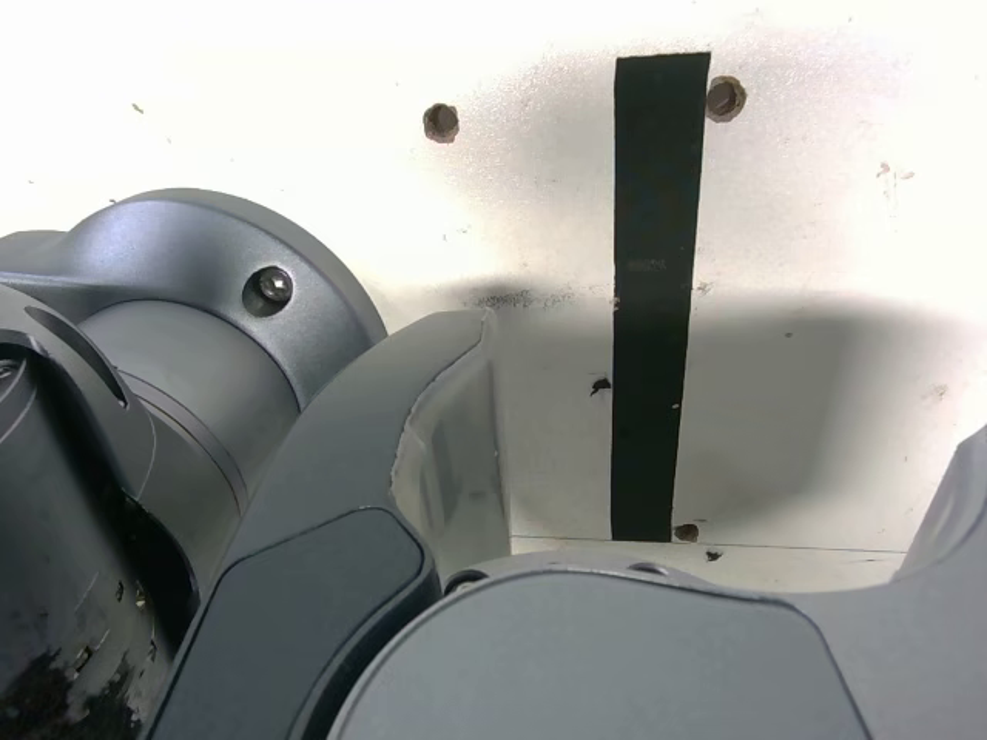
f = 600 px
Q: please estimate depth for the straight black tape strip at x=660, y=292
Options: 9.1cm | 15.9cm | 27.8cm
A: 15.9cm
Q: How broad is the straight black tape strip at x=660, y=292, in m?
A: 0.020m
